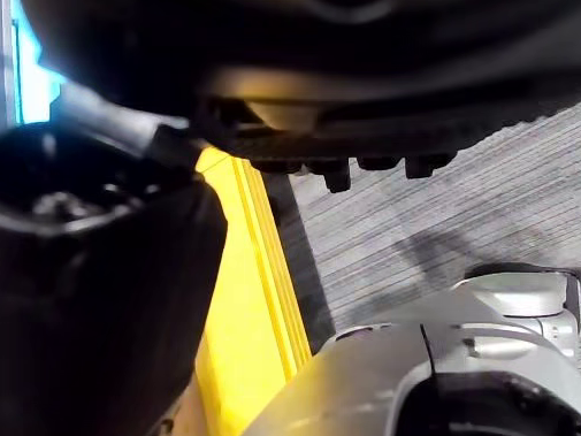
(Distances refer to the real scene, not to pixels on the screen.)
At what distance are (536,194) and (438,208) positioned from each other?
15.1 cm

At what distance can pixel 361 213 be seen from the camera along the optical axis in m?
0.675

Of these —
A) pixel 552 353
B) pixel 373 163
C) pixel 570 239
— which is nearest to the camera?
pixel 373 163

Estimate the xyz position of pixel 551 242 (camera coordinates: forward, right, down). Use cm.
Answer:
(50.5, 40.8, 3.8)

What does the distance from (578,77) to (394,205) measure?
610 millimetres

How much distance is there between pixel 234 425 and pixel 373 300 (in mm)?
313

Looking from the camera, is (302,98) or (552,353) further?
(552,353)

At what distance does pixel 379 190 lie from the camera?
664 mm

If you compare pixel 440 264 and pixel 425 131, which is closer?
pixel 425 131

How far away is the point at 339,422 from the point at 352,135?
0.223 feet

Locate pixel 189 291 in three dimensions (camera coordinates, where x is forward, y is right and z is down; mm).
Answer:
(64, -18, 13)

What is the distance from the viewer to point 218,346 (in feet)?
1.905

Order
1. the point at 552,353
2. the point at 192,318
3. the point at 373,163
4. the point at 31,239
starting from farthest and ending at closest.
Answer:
the point at 552,353
the point at 373,163
the point at 192,318
the point at 31,239

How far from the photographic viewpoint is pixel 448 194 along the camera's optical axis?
59.5 cm

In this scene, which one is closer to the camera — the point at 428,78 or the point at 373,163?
the point at 428,78

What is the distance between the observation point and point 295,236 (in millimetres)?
745

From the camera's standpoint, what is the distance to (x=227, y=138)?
0.067 meters

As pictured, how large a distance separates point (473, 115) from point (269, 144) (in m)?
0.038

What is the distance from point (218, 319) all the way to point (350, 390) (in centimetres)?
52.6

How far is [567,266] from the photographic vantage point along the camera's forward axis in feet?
1.611

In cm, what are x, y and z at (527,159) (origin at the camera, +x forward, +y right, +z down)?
(53.8, 38.6, -9.6)

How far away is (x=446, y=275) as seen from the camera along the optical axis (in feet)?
1.892

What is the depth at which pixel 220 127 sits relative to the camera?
0.208 feet
